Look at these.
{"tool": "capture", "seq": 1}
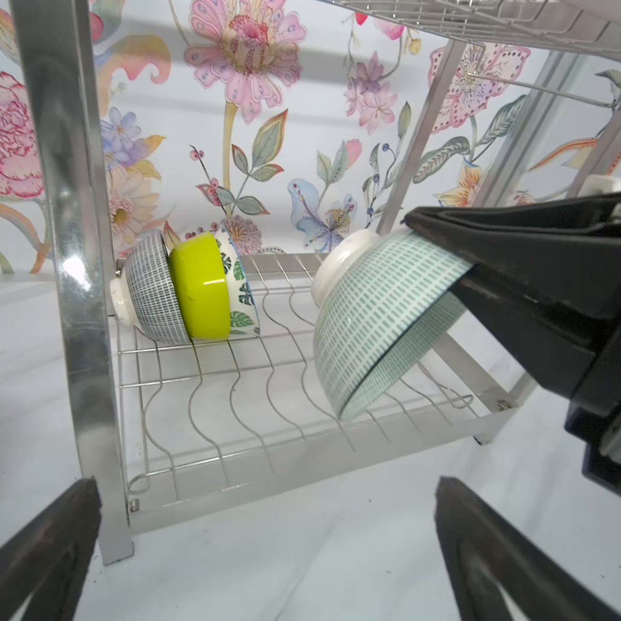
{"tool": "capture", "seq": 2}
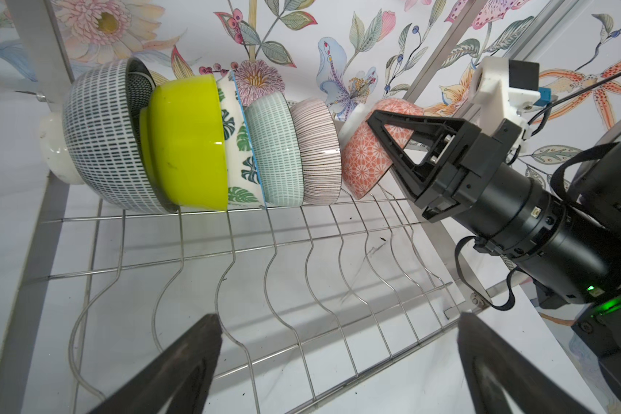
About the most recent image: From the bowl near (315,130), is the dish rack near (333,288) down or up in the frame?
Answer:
down
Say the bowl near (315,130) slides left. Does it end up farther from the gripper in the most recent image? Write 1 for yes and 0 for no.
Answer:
1
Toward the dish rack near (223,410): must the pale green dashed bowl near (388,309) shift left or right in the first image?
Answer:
left
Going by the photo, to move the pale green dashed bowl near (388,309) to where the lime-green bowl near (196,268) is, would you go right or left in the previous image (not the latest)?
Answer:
left
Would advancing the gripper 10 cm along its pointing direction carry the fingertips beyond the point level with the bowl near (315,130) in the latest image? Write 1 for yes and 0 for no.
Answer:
0
